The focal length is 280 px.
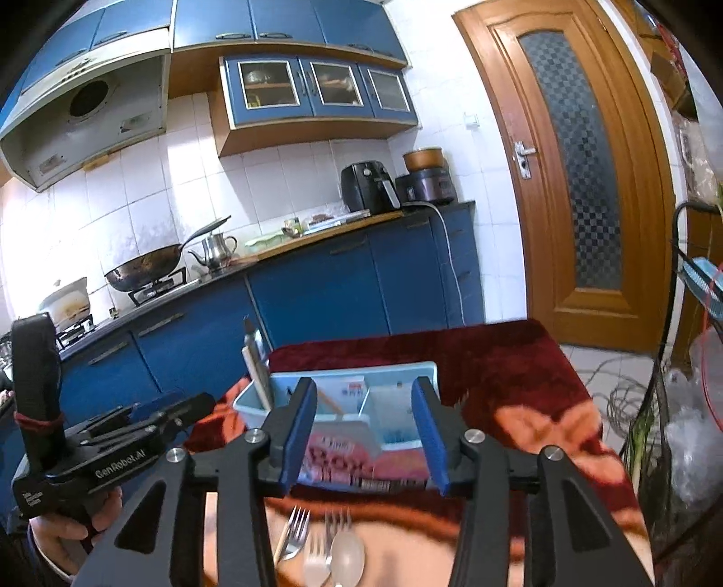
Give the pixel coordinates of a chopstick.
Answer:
(328,402)

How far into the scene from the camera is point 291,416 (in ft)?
0.296

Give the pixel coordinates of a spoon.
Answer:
(347, 558)

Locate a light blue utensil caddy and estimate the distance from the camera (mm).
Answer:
[398, 377], 245 mm

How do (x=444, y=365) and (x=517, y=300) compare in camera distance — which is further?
(x=517, y=300)

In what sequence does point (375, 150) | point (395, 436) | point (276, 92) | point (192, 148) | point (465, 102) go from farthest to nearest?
point (375, 150) > point (465, 102) > point (192, 148) > point (276, 92) > point (395, 436)

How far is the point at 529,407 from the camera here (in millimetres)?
266

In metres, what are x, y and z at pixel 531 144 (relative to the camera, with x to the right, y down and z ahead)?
(0.767, -0.768, 0.911)

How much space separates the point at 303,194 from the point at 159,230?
74.8cm

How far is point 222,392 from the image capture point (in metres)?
0.741

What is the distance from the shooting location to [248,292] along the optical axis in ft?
2.507

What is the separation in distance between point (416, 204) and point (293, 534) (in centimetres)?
133.8

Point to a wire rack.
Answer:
(667, 316)

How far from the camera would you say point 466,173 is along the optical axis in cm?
132.7

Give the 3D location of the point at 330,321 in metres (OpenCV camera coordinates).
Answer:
(-0.108, 0.026, 0.952)

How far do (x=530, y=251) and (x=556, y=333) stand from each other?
45.2cm

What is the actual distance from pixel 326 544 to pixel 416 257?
1.124 metres

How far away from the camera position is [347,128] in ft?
3.980

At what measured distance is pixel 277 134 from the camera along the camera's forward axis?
1.029 meters

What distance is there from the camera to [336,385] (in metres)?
0.265

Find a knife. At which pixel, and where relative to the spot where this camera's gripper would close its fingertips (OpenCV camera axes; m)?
[253,343], offset (-0.117, -0.004, 0.151)

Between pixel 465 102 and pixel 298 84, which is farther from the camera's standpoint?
pixel 465 102
